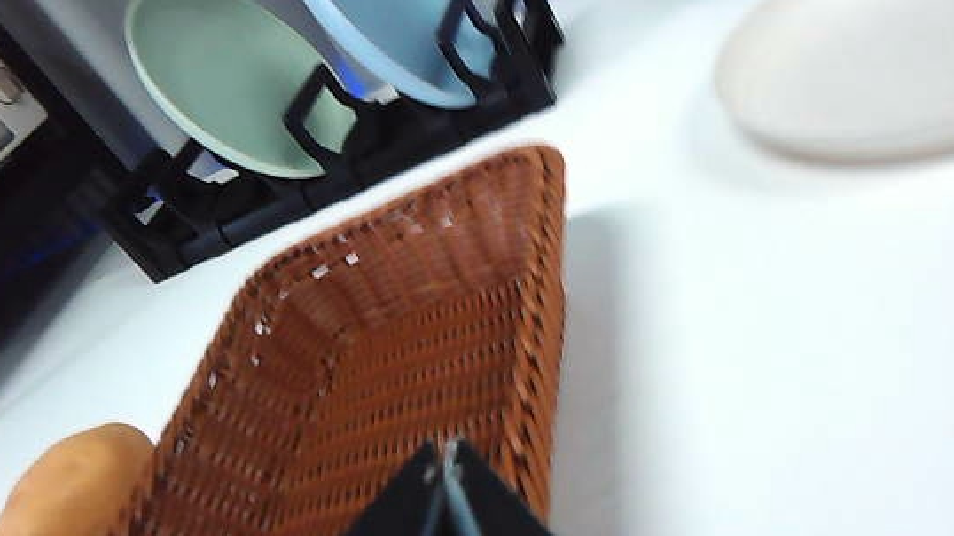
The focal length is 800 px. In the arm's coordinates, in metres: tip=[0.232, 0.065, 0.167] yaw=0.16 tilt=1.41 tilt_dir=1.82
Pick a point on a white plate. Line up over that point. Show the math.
White plate: at (875, 34)
Going straight down, the gripper lands: below the picture
Gap right in the picture ≈ 0.194 m
Gap up in the picture ≈ 0.337 m
Picture right, in the arm's axes = (cos(yaw), sin(yaw)) = (cos(0.16), sin(0.16)) = (0.987, 0.159)
Picture up, in the arm's axes = (-sin(yaw), cos(yaw)) = (-0.159, 0.987)
Move = gap right · picture right + gap up · picture up = 0.194 · (0.987, 0.159) + 0.337 · (-0.159, 0.987) = (0.138, 0.363) m
New position = tip + move = (0.232, 0.065) + (0.138, 0.363) = (0.370, 0.428) m
Distance to move = √(0.138² + 0.363²) = 0.388 m
Lined up before the move (within 0.02 m)? 0.388 ≥ 0.02, so no
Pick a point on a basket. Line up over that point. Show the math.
Basket: at (380, 331)
Going straight down, the gripper lands: below the picture
Gap right in the picture ≈ -0.100 m
Gap up in the picture ≈ 0.277 m
Picture right, in the arm's axes = (cos(yaw), sin(yaw)) = (cos(0.16), sin(0.16)) = (0.987, 0.159)
Picture up, in the arm's axes = (-sin(yaw), cos(yaw)) = (-0.159, 0.987)
Move = gap right · picture right + gap up · picture up = -0.100 · (0.987, 0.159) + 0.277 · (-0.159, 0.987) = (-0.143, 0.257) m
New position = tip + move = (0.232, 0.065) + (-0.143, 0.257) = (0.089, 0.322) m
Distance to move = √((-0.143)² + 0.257²) = 0.294 m
Lined up before the move (within 0.02 m)? 0.294 ≥ 0.02, so no
